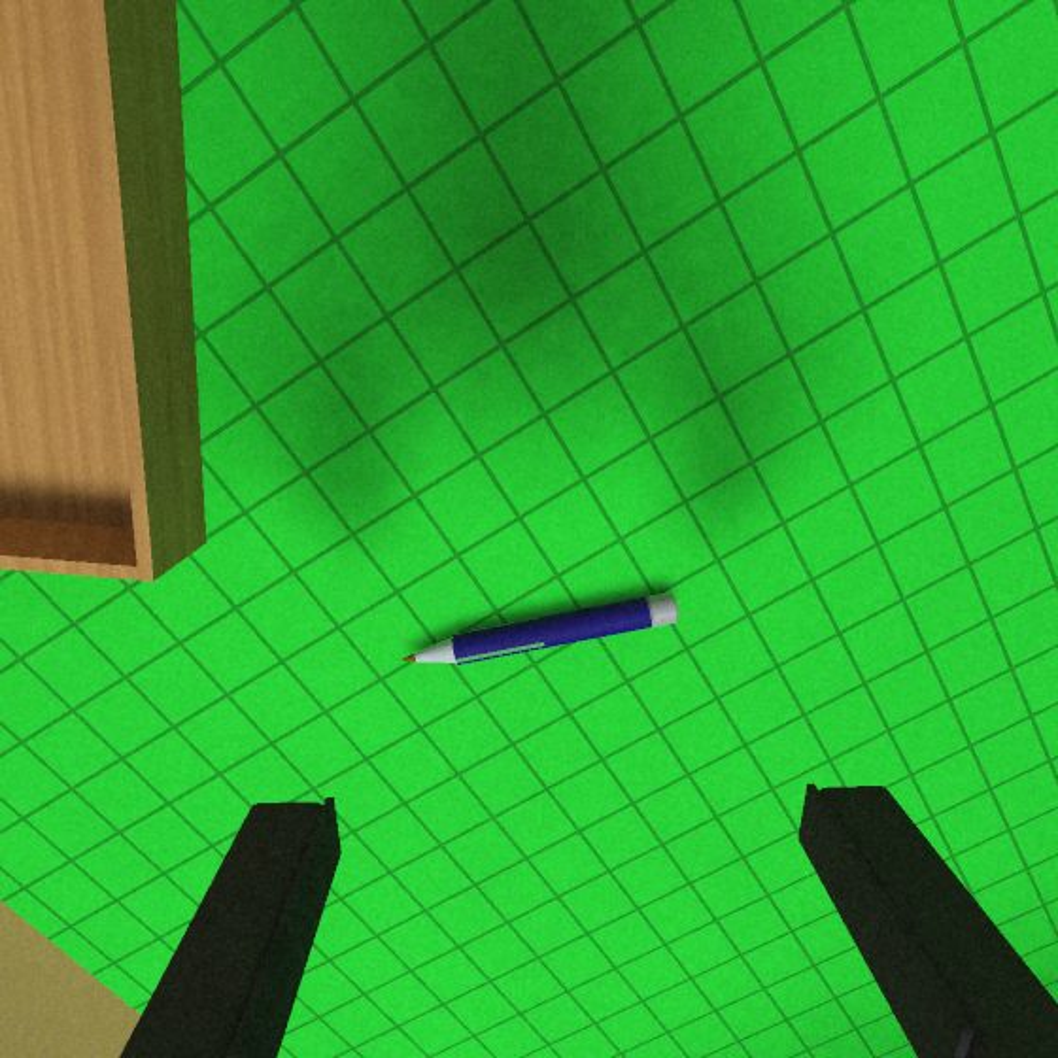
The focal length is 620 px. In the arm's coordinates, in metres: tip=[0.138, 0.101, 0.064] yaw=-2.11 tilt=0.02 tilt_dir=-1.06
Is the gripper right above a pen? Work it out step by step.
Pen: at (552, 630)
Where the gripper would land: (545, 625)
Gap right in the picture ≈ 0.002 m
Gap up in the picture ≈ -0.001 m
Picture right, in the arm's axes = (cos(yaw), sin(yaw)) = (cos(-2.11), sin(-2.11)) = (-0.513, -0.858)
Picture up, in the arm's axes = (-sin(yaw), cos(yaw)) = (0.858, -0.513)
Move = gap right × picture right + gap up × picture up = 0.002 × (-0.513, -0.858) + (-0.001) × (0.858, -0.513) = (-0.002, -0.001) m
Target = tip + move = (0.138, 0.101) + (-0.002, -0.001) = (0.136, 0.100) m
Length of the move = √((-0.002)² + (-0.001)²) = 0.002 m
Lined up (within 0.02 m)? 0.002 < 0.02, so yes
